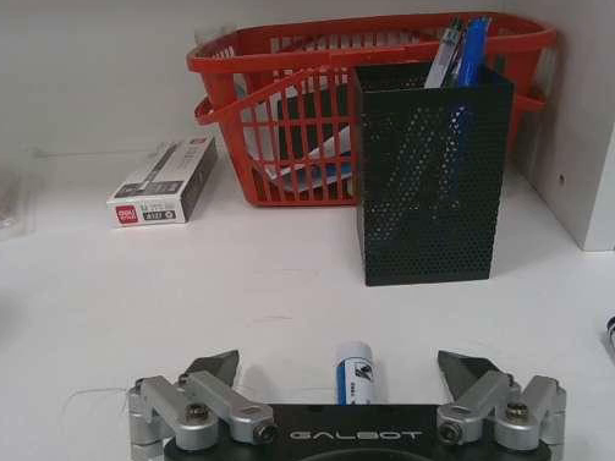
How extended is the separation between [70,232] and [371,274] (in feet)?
0.80

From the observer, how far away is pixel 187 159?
43.0 centimetres

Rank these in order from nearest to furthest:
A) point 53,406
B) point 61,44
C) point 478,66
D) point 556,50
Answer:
1. point 53,406
2. point 478,66
3. point 556,50
4. point 61,44

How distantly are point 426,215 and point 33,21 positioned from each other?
449mm

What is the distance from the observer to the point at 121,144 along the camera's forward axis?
0.54m

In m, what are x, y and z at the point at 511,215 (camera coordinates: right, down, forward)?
(0.145, -0.010, 0.336)

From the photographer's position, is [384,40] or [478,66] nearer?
[478,66]

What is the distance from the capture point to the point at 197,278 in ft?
0.98

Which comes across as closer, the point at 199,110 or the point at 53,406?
the point at 53,406

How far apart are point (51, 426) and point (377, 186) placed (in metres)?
0.19

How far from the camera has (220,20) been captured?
1.526ft

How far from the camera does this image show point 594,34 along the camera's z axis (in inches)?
10.70

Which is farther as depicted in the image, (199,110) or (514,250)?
(199,110)

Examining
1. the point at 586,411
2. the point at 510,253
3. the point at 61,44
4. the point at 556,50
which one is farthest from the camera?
the point at 61,44

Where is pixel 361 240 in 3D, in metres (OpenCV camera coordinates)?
(0.032, 0.006, 0.288)

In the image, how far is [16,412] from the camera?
0.703 ft

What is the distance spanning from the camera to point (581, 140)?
29.0 cm

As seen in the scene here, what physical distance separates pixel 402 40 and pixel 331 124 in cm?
17.3

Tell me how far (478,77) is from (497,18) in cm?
18.5

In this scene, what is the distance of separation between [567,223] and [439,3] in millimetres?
246

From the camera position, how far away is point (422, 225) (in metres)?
0.26

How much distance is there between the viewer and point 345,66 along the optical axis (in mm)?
293

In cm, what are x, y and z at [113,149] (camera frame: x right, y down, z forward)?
(-21.6, -8.9, 53.9)
